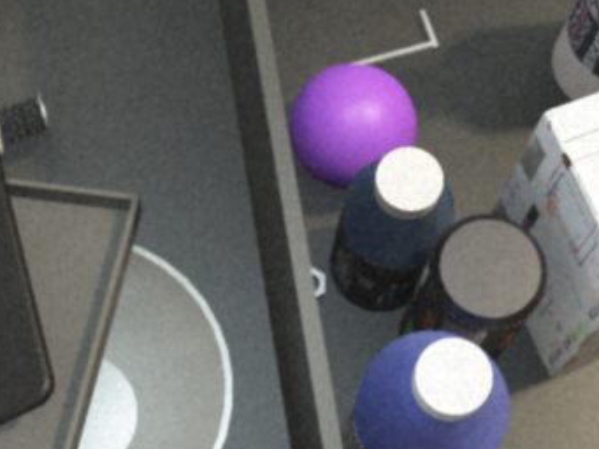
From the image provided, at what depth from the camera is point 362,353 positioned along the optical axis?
0.775 meters

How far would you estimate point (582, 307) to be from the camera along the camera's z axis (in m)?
0.688

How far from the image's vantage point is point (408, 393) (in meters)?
0.603

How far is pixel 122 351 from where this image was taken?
760 mm

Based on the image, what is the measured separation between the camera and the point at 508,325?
64.8 cm

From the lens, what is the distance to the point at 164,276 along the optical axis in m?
0.728

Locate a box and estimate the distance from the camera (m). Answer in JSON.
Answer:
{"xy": [596, 230], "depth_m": 0.635}
